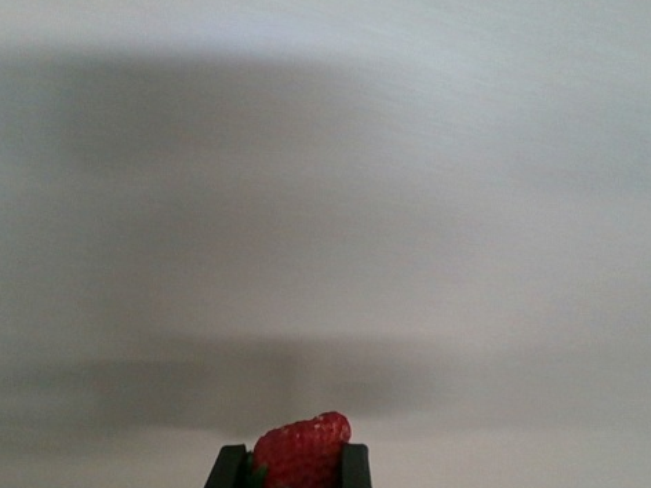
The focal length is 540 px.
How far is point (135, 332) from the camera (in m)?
0.179
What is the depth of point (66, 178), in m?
0.159
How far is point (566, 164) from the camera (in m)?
0.169
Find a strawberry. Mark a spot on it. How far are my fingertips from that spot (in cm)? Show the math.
Where the fingertips would meet: pixel (293, 473), depth: about 16.4 cm
Strawberry: pixel (295, 456), depth: about 14.0 cm
Forward = object depth - fingertip depth = 14.0 - 16.4 = -2.4 cm
Right of the fingertips: about 0.2 cm
Down from the fingertips: about -1.3 cm
Total distance = sqrt(forward^2 + right^2 + down^2) = sqrt((-2.4)^2 + 0.2^2 + (-1.3)^2) = 2.7 cm
